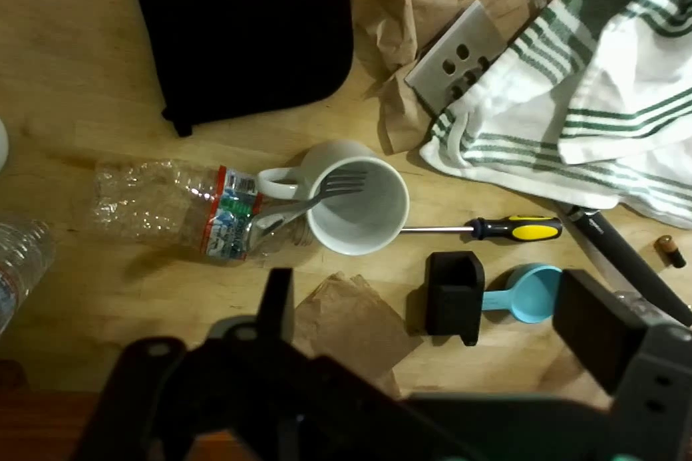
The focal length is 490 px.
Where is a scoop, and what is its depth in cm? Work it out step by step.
Position in the image: (527, 299)
Opposite edges: (515, 317), (526, 264)
Size in the image = sqrt((526 - 515)^2 + (317 - 264)^2) = 54 px
Actual size: about 6.1 cm
Depth = focal length * actual size / size in the image = 490 * 6.1 / 54 = 55.4 cm
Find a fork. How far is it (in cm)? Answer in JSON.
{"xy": [343, 182], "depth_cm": 44.0}
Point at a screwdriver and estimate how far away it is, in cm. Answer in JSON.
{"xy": [521, 227], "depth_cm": 50.2}
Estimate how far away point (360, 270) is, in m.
0.513
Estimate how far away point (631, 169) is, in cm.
52.0
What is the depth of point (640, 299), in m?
0.580
